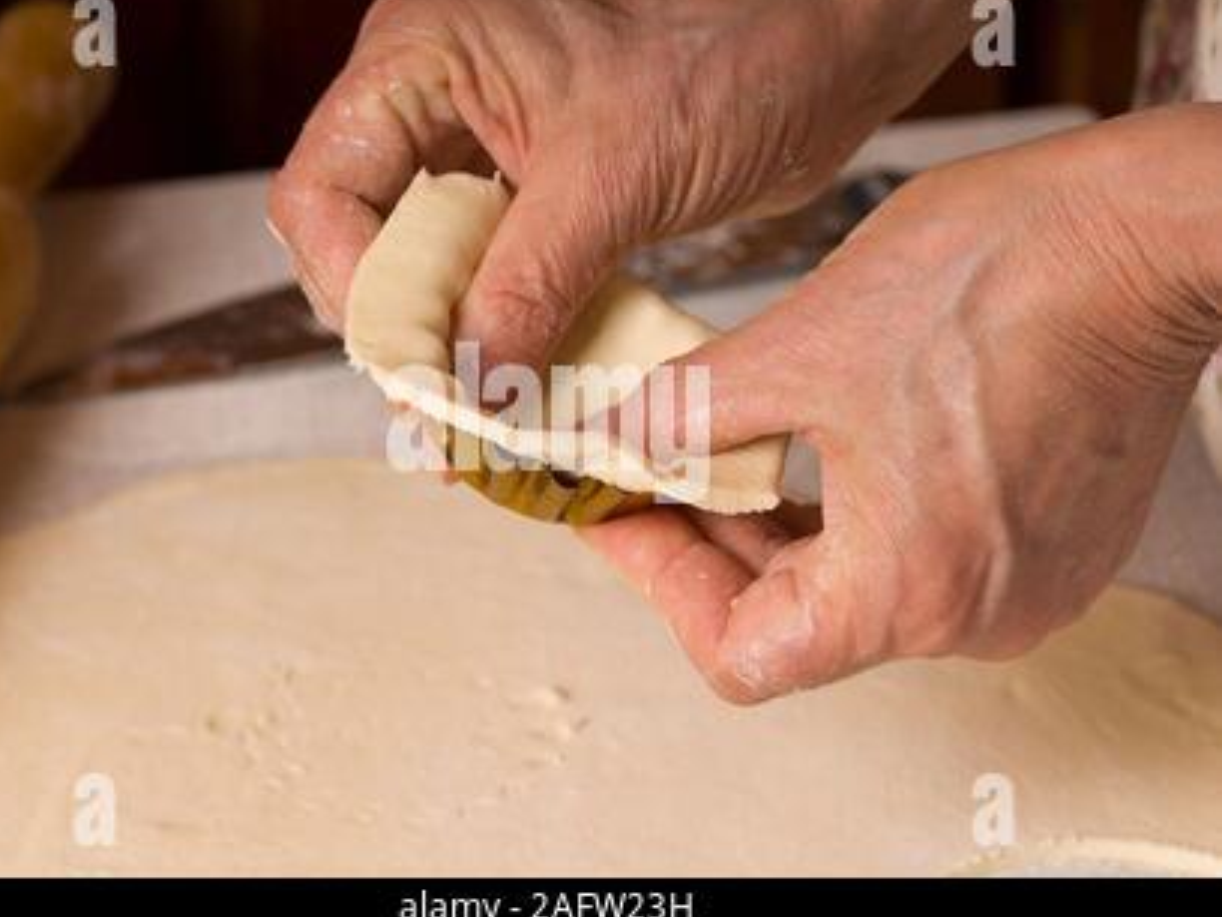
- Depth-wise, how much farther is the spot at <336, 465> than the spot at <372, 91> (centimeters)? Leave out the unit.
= 15.4
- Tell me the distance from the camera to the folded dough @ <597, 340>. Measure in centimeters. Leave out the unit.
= 72.2
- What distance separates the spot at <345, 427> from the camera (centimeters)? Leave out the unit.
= 90.4
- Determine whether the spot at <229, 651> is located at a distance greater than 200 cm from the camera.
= no
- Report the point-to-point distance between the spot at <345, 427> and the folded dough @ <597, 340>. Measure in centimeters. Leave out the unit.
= 19.5
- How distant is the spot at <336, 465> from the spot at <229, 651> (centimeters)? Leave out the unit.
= 9.2
